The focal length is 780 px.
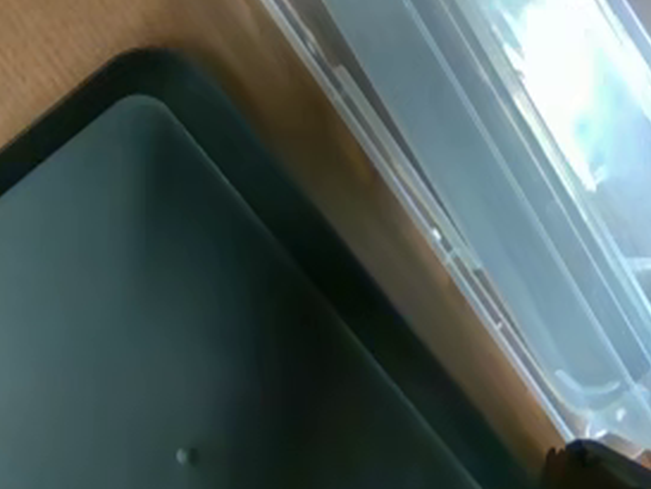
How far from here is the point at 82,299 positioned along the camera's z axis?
288 mm

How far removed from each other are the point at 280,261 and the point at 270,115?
6.0cm

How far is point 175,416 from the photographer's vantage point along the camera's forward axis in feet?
0.99

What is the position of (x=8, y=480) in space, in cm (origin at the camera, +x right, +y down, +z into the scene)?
(-11.9, 8.9, 27.9)

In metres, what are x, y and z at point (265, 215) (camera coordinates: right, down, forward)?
(-0.025, -0.012, 0.315)

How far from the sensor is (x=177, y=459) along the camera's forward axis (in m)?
0.30

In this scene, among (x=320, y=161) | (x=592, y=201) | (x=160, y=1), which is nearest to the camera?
(x=160, y=1)

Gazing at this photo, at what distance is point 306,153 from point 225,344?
8.5cm

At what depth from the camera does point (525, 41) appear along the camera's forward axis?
366 mm

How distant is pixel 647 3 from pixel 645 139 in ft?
0.21

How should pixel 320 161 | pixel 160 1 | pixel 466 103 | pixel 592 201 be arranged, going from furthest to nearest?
1. pixel 592 201
2. pixel 320 161
3. pixel 160 1
4. pixel 466 103

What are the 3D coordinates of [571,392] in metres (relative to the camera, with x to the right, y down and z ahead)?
(0.106, 0.065, 0.368)

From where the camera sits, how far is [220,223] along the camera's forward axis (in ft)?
1.01

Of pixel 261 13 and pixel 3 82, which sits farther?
pixel 261 13

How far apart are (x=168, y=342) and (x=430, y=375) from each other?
114 millimetres

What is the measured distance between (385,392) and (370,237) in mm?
65

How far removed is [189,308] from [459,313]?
0.391 ft

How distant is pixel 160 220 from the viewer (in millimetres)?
299

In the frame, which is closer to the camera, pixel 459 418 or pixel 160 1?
pixel 160 1

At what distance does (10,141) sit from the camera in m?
0.28

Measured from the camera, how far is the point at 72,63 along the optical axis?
290 millimetres

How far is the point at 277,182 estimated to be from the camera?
1.037 feet

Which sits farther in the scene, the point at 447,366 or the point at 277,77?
the point at 447,366
